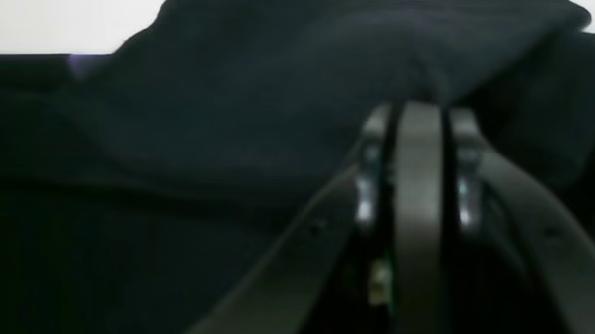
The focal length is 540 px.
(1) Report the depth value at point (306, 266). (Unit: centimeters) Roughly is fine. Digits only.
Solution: 8
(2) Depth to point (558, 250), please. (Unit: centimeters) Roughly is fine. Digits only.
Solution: 7
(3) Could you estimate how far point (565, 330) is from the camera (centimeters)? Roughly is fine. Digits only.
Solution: 6
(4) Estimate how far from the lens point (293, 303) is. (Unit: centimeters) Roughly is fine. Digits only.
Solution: 7
